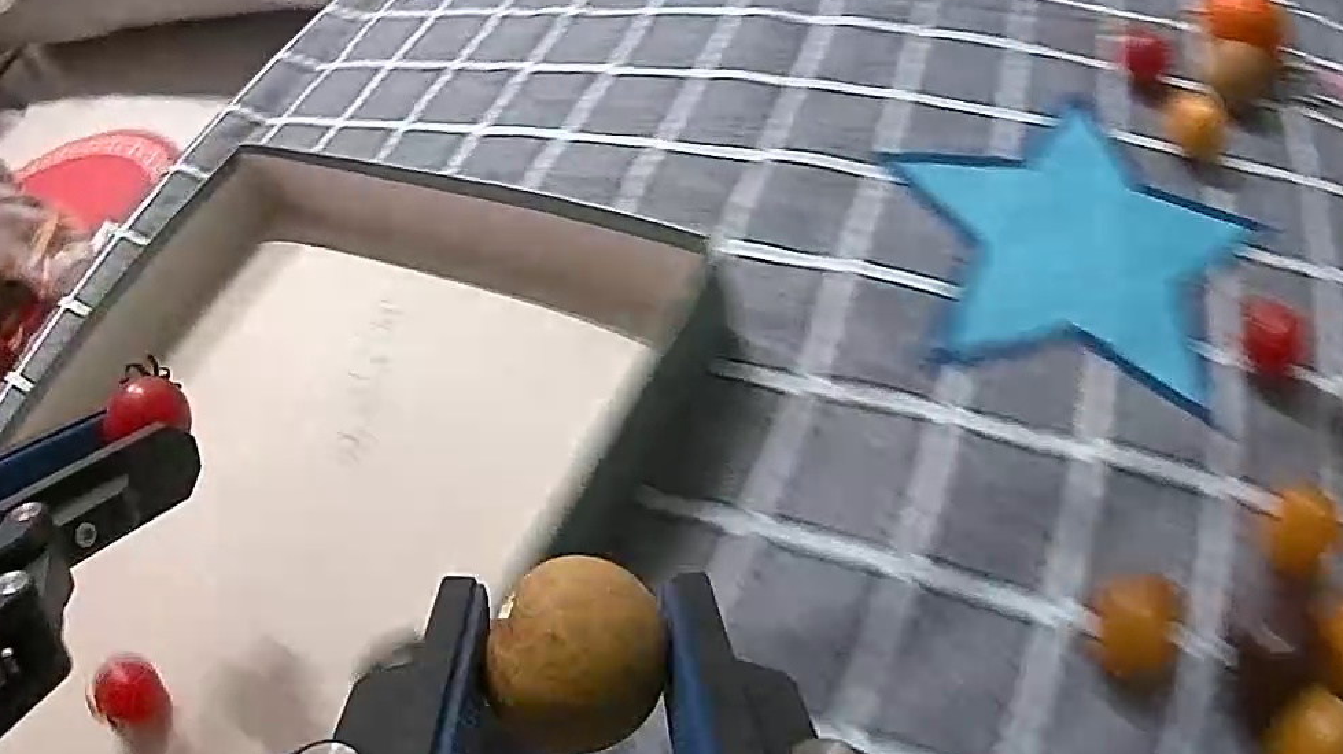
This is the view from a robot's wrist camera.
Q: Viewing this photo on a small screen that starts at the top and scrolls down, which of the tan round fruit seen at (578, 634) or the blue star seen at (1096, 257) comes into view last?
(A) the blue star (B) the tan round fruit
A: B
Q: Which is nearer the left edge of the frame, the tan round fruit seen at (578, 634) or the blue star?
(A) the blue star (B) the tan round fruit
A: B
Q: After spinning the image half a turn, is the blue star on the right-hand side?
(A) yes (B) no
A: B
